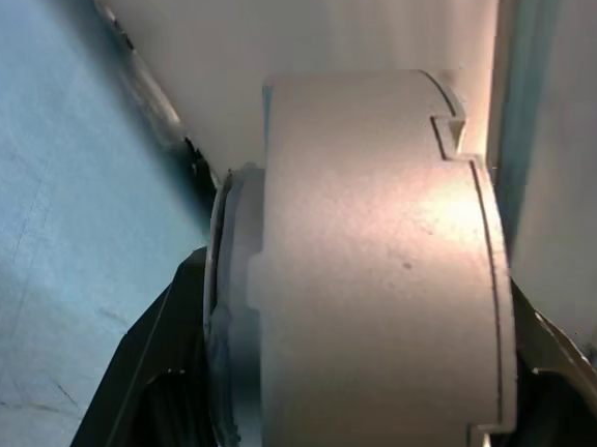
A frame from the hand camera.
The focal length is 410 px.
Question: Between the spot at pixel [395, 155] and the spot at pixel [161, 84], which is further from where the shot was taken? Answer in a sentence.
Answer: When the spot at pixel [161, 84] and the spot at pixel [395, 155] are compared by camera distance, the farther is the spot at pixel [161, 84].

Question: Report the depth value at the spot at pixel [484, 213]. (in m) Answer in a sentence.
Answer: Looking through the camera, the spot at pixel [484, 213] is about 0.064 meters away.

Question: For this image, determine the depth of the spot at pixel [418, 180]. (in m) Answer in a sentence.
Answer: The distance between the lens and the spot at pixel [418, 180] is 0.064 meters.

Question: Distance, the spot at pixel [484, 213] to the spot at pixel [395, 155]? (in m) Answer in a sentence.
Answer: In the real scene, the spot at pixel [484, 213] and the spot at pixel [395, 155] are separated by 0.017 meters, point to point.

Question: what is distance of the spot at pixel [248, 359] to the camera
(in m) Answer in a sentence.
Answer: The estimated depth of the spot at pixel [248, 359] from the camera is 0.065 meters.

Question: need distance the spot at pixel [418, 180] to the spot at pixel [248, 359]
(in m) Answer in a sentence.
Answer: A straight line from the spot at pixel [418, 180] to the spot at pixel [248, 359] would be 0.039 meters long.

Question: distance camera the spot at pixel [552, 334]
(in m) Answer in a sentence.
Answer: The estimated depth of the spot at pixel [552, 334] from the camera is 0.071 meters.

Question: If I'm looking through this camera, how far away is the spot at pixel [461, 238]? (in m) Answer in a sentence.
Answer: The spot at pixel [461, 238] sits 0.062 meters from the camera.

